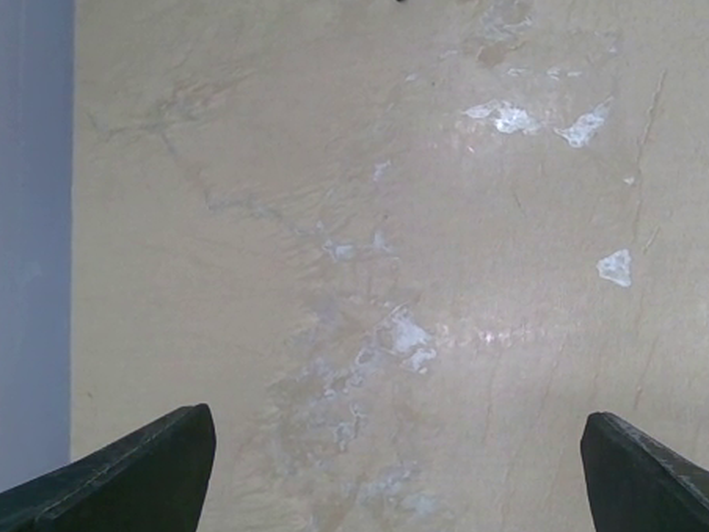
Question: Give me the range from the camera to the spot at pixel (628, 83).
A: 8.0 inches
B: 12.5 inches
C: 19.6 inches
Answer: B

Question: What's the camera depth reading for the spot at pixel (708, 88)?
A: 11.9 inches
B: 2.8 inches
C: 5.8 inches
D: 1.4 inches
Answer: A

Question: Any idea how far the spot at pixel (220, 118) is from the spot at pixel (708, 88)?
A: 16.4 inches
B: 10.6 inches
Answer: B

Question: Where along the depth axis is the spot at pixel (272, 372), counting from the camera?
A: 43.0 inches
B: 15.2 inches
C: 25.6 inches
Answer: B

Question: Estimate how far the spot at pixel (483, 258) lies from the spot at pixel (628, 83) in the physical scene.
A: 4.3 inches
B: 8.1 inches
C: 2.3 inches
D: 1.2 inches
Answer: A

Question: Distance from the spot at pixel (672, 273) to the spot at pixel (703, 276)?
Answer: 0.5 inches.

Question: Identify whichever of the spot at pixel (483, 258) and the spot at pixel (703, 276) lies farther from the camera.
A: the spot at pixel (703, 276)
B: the spot at pixel (483, 258)
Answer: B

